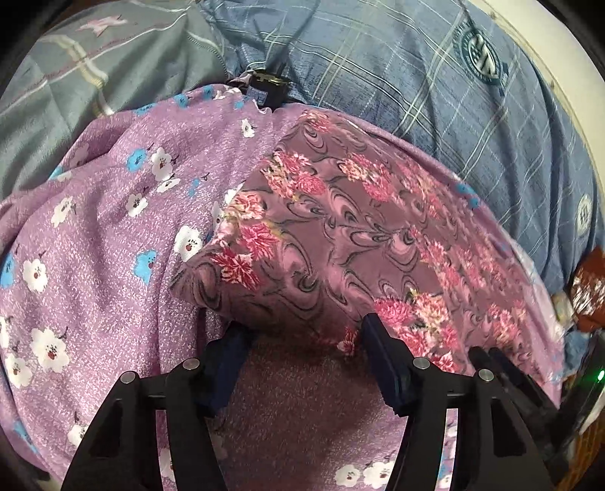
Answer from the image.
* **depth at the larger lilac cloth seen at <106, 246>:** 0.110 m
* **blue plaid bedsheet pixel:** <434, 94>
